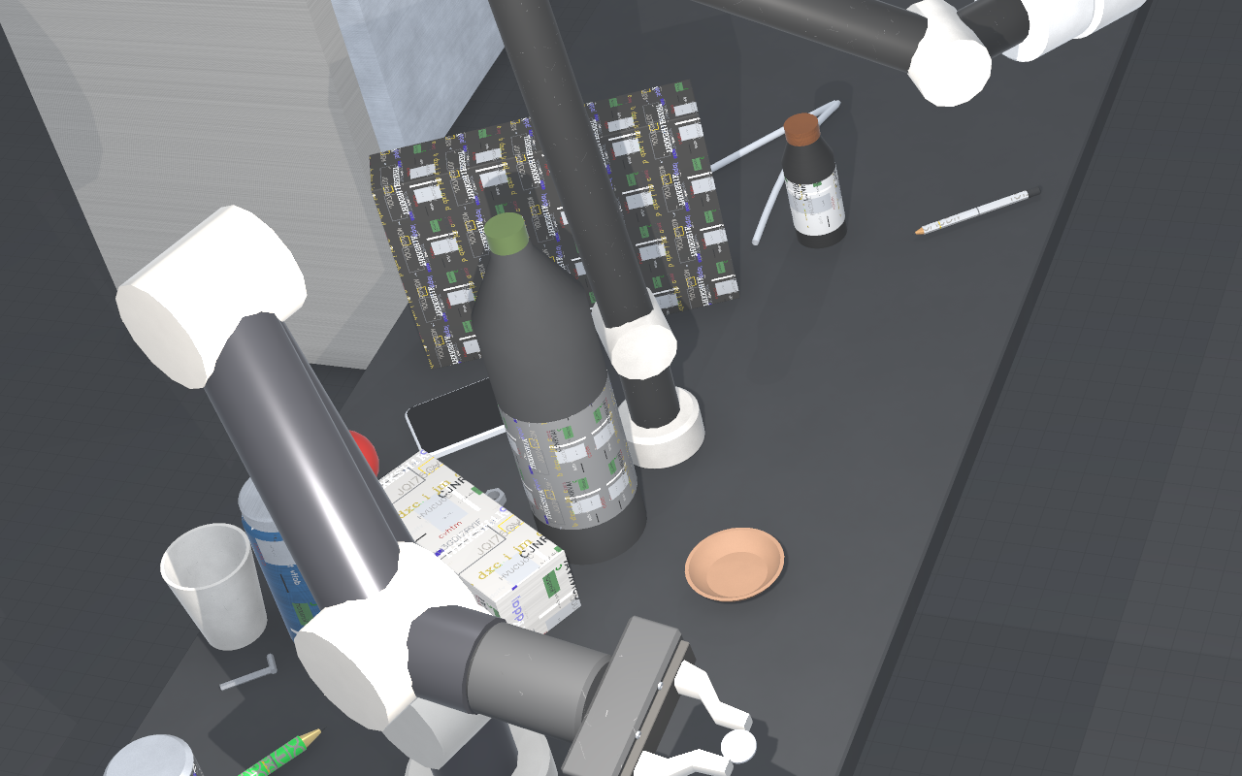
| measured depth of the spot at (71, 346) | 11.8 feet |
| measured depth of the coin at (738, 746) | 4.9 feet |
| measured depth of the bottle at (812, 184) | 7.2 feet |
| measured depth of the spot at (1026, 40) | 5.9 feet |
